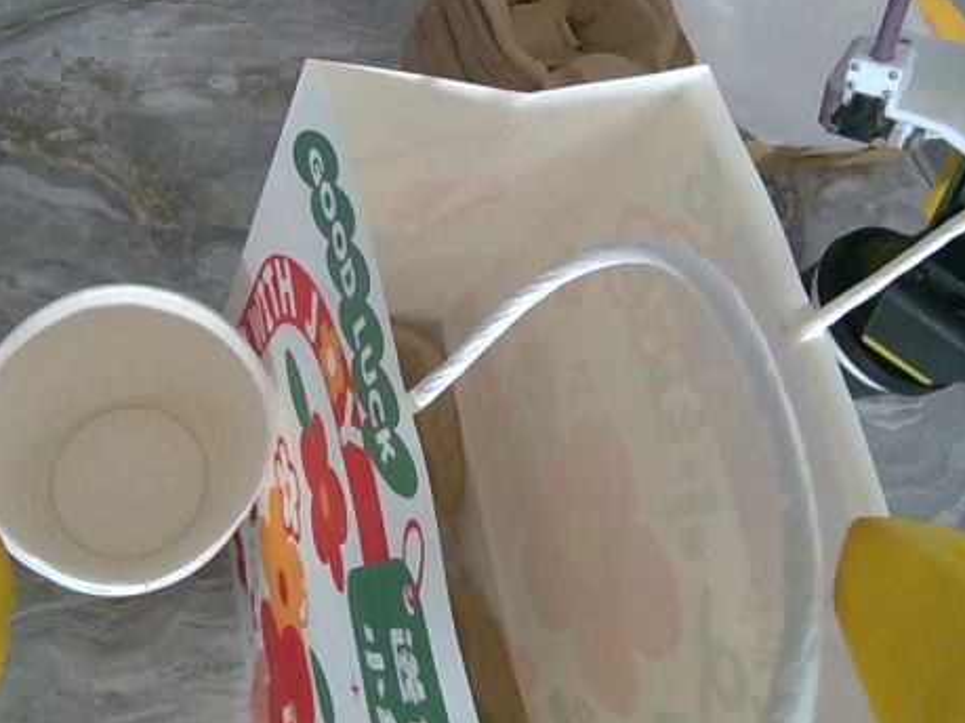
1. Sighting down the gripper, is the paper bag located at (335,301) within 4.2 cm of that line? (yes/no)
Yes.
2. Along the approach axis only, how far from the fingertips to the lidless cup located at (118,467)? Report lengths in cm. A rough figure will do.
20
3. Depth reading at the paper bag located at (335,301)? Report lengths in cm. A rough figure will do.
20
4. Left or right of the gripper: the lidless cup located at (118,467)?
left
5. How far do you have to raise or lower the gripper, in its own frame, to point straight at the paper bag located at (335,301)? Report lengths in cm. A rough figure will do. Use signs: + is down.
2
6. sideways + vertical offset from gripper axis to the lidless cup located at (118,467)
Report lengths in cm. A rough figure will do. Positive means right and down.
[-12, 15]
